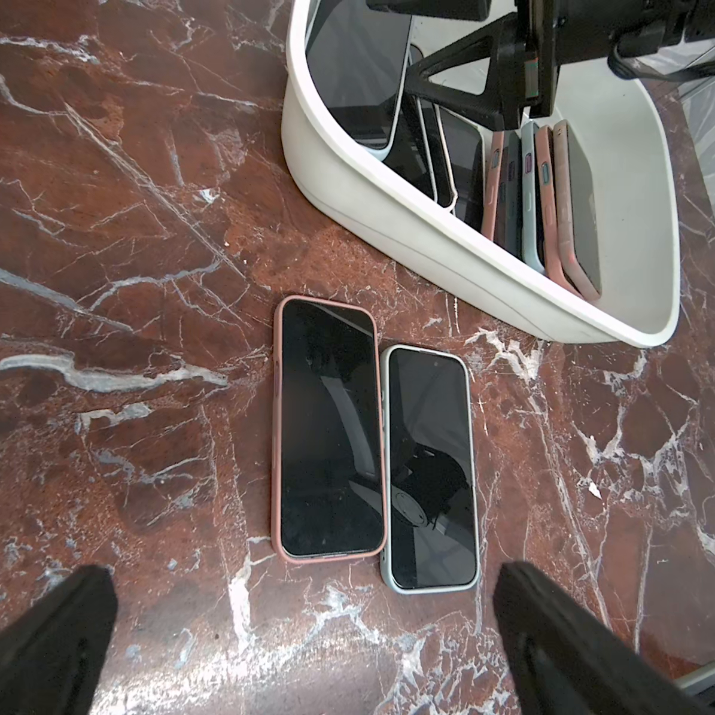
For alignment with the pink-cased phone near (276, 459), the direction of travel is left.
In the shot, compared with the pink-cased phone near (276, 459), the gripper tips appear lower.
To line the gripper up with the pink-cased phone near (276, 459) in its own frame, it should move 15mm left and 66mm down.
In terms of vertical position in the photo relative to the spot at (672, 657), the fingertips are further up.
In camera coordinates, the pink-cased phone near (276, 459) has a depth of 232mm.
